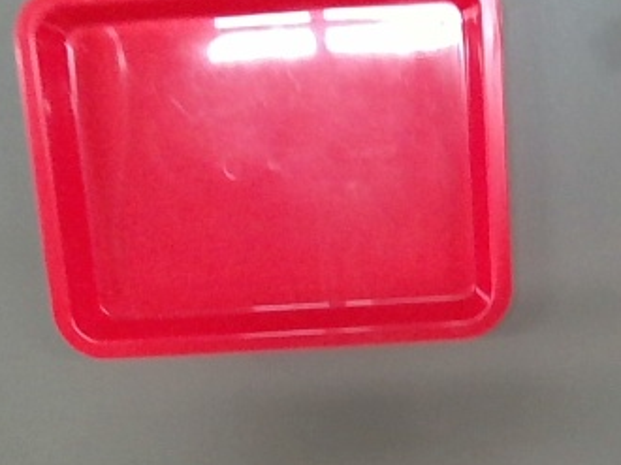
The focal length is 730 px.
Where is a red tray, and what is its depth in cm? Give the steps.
Pixel: (268, 145)
Edge pixels: (33, 173), (503, 143)
Size in pixels = √((503 − 33)² + (173 − 143)²) = 471 px
Physical size ≈ 33.0 cm
Depth = focal length × physical size / size in pixels = 730 × 33.0 / 471 = 51.1 cm
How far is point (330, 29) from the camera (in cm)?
51.6
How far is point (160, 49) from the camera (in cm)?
52.1
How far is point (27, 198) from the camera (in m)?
0.54
